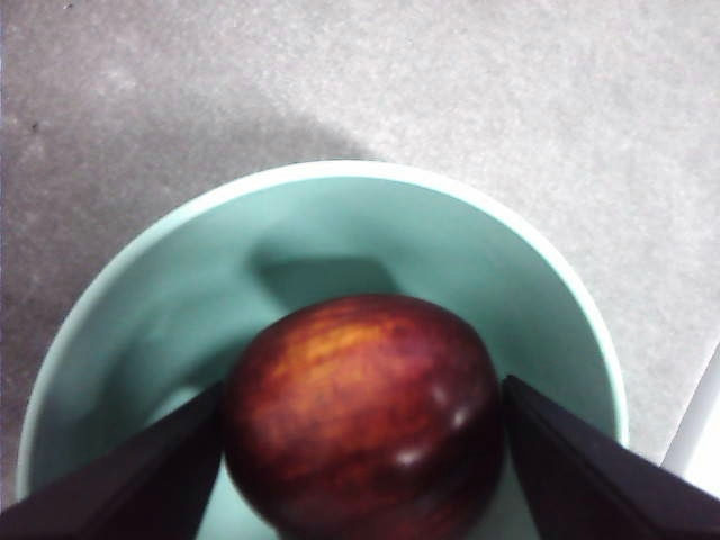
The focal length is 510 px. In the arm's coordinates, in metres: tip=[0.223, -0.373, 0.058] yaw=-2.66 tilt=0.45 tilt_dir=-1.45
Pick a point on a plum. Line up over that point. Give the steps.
Plum: pixel (362, 415)
Going straight down, the gripper lands at: (372, 393)
Gap right in the picture ≈ -0.007 m
Gap up in the picture ≈ 0.001 m
Picture right, in the arm's axes = (cos(yaw), sin(yaw)) = (cos(-2.66), sin(-2.66)) = (-0.886, -0.463)
Picture up, in the arm's axes = (-sin(yaw), cos(yaw)) = (0.463, -0.886)
Move = gap right × picture right + gap up × picture up = -0.007 × (-0.886, -0.463) + 0.001 × (0.463, -0.886) = (0.007, 0.002) m
Target = tip + move = (0.223, -0.373) + (0.007, 0.002) = (0.230, -0.371) m
Length of the move = √(0.007² + 0.002²) = 0.007 m
Lined up already (within 0.02 m)? 0.007 < 0.02, so yes
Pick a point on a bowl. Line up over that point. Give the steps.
Bowl: pixel (339, 181)
Going straight down, the gripper lands at: (372, 393)
Gap right in the picture ≈ -0.011 m
Gap up in the picture ≈ 0.046 m
Picture right, in the arm's axes = (cos(yaw), sin(yaw)) = (cos(-2.66), sin(-2.66)) = (-0.886, -0.463)
Picture up, in the arm's axes = (-sin(yaw), cos(yaw)) = (0.463, -0.886)
Move = gap right × picture right + gap up × picture up = -0.011 × (-0.886, -0.463) + 0.046 × (0.463, -0.886) = (0.031, -0.036) m
Target = tip + move = (0.223, -0.373) + (0.031, -0.036) = (0.254, -0.409) m
Length of the move = √(0.031² + (-0.036)²) = 0.048 m
Lined up already (within 0.02 m)? 0.048 ≥ 0.02, so no
